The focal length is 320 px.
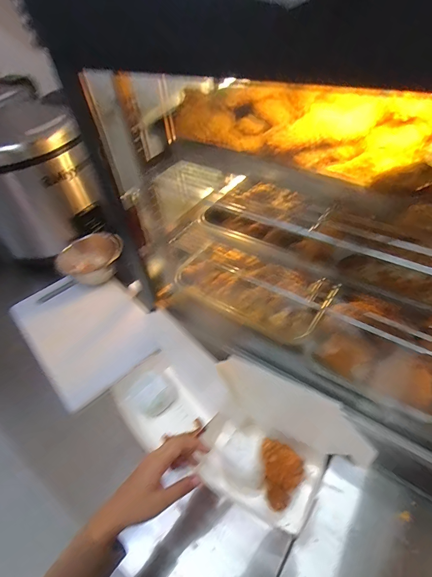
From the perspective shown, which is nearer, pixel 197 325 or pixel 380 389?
pixel 380 389

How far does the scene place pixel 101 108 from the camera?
0.393 m

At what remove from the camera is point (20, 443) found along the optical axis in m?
1.594

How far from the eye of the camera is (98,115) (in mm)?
396

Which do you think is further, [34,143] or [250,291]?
[34,143]

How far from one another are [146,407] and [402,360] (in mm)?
447

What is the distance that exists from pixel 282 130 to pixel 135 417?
0.550 m

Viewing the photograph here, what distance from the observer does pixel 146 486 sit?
371 millimetres

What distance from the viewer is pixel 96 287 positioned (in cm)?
90.9

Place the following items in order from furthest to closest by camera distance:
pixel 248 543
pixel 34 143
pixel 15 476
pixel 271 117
pixel 15 476 > pixel 248 543 > pixel 34 143 > pixel 271 117

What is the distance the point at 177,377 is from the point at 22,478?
4.987 feet

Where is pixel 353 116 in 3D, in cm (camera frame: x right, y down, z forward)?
(17.7, -22.1, 41.3)

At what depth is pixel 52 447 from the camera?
164.7 centimetres

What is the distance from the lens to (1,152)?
2.539ft

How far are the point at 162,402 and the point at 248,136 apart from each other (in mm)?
489

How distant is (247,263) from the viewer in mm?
645

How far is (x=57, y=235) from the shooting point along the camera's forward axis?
124.7 centimetres

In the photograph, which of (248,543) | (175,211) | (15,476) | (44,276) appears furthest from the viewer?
(15,476)

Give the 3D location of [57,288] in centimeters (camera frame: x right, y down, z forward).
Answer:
(-45.8, 0.1, 92.3)

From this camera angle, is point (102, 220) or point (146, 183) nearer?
point (146, 183)

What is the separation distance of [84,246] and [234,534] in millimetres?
887

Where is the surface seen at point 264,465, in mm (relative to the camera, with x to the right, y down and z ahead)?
(75, 276, 499)

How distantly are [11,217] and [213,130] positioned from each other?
0.939 meters
